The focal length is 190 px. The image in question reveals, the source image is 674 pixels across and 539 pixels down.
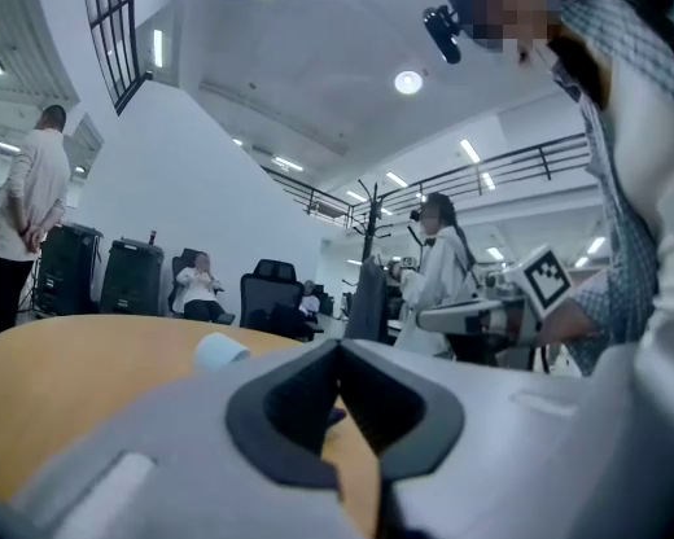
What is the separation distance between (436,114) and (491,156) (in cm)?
194.6

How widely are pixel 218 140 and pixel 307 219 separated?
6.059ft

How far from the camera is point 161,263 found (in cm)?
159.4

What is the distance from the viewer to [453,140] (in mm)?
3773

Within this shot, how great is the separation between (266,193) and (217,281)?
4.799 feet

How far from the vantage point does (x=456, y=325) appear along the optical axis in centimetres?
21.6

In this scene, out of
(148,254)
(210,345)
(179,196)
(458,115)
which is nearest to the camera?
(210,345)

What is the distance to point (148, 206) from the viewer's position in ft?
5.409

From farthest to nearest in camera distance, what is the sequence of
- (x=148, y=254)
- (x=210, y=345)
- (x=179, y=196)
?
(x=179, y=196)
(x=148, y=254)
(x=210, y=345)

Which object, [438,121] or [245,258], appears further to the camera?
[438,121]

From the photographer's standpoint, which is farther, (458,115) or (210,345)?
(458,115)

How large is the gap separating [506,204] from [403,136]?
3.172 meters

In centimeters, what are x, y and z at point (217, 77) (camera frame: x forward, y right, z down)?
(285.6, -282.6, -449.4)

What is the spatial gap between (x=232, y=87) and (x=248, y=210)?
12.635ft

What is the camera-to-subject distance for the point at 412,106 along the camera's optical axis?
336.0cm

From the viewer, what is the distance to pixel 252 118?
4.190 m

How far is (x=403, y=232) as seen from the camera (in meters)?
3.962

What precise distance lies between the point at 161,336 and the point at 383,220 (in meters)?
4.405

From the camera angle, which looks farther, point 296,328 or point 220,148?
point 220,148

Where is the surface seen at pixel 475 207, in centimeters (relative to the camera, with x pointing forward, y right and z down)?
(255.1, 210.2, -88.1)

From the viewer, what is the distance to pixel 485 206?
2.450m

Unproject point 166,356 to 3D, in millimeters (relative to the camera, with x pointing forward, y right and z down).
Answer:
(389, -429, 238)

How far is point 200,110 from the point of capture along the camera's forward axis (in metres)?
1.880
